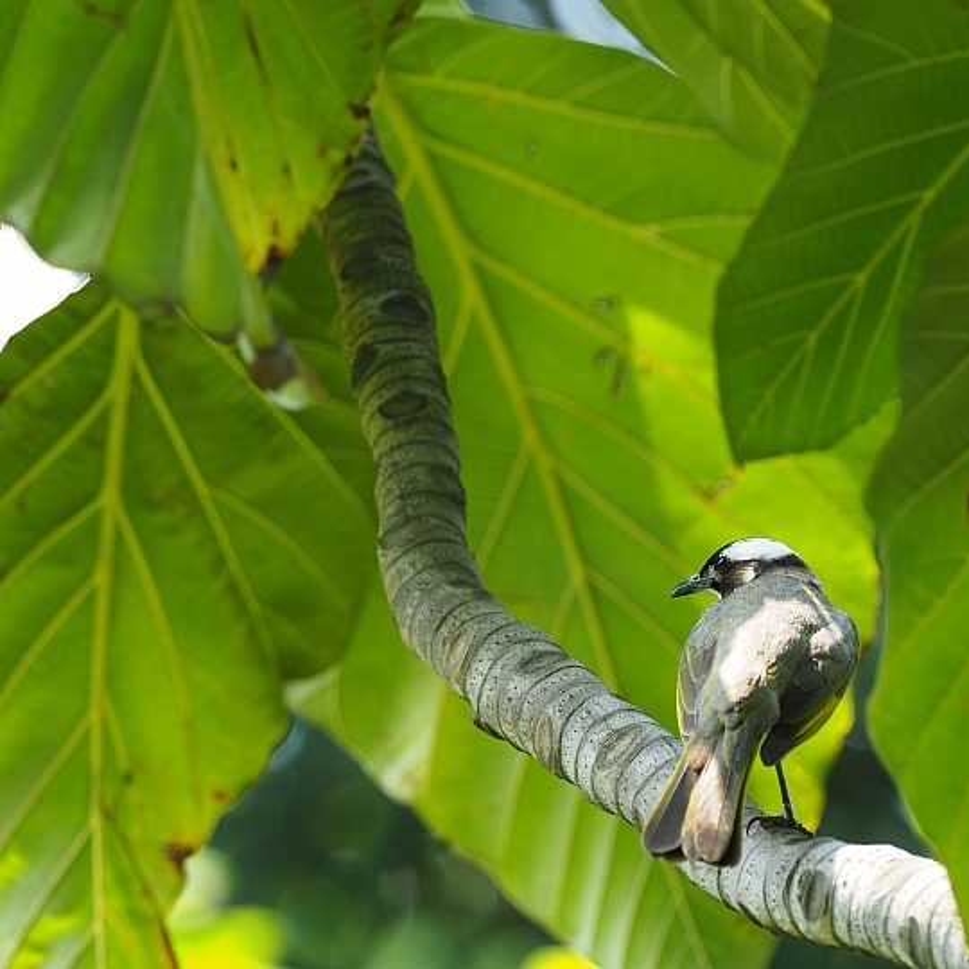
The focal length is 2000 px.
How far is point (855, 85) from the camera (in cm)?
100.8
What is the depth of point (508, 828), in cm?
119.9
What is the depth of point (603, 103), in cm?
121.5
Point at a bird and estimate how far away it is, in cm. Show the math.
Pixel: (747, 695)
Edge pixels: (693, 860), (794, 551)
Apparent size = √((794 - 693)² + (860 - 551)²) = 325 px
Physical size ≈ 14.5 cm
Distance = focal length · physical size / apparent size = 2000 · 14.5 / 325 = 89.2 cm
